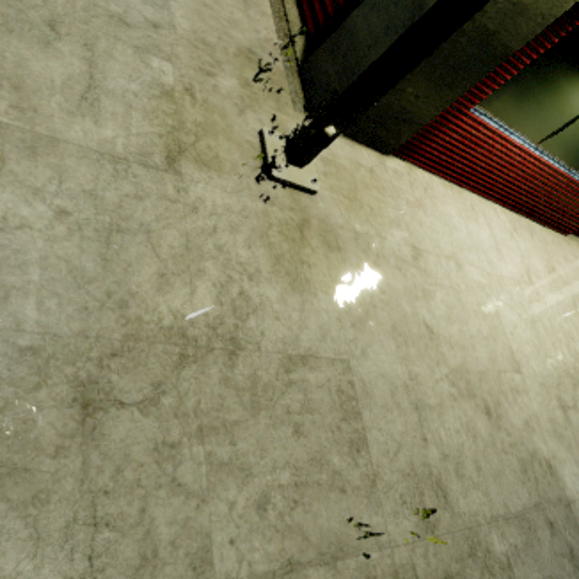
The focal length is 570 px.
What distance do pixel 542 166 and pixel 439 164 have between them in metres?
1.58

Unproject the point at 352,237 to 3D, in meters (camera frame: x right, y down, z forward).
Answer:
(0.58, -0.48, 4.98)

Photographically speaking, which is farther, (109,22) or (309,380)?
(109,22)

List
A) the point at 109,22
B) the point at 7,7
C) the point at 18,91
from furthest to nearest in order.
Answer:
1. the point at 109,22
2. the point at 7,7
3. the point at 18,91

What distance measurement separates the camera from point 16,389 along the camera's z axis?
283 cm

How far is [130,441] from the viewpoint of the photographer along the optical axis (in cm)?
303

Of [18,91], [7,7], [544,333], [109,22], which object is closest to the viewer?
[18,91]

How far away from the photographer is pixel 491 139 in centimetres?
642

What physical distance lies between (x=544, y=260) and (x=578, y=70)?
9.36 feet

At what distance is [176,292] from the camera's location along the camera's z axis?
3587 millimetres

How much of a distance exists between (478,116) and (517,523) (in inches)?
161

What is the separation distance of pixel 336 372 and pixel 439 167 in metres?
3.74

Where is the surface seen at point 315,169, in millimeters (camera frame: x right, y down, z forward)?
(249, -1080, 4964)

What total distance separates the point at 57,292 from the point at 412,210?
382cm

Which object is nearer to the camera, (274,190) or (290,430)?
(290,430)

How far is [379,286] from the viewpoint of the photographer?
489 centimetres

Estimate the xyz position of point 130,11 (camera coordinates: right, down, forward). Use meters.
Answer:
(-1.23, -2.21, 4.50)

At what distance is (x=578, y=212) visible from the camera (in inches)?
332

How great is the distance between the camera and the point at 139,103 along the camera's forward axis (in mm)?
4106

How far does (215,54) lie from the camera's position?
195 inches

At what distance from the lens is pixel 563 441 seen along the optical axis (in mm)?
5664

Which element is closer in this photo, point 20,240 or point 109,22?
point 20,240

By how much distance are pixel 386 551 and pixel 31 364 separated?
2.33 meters
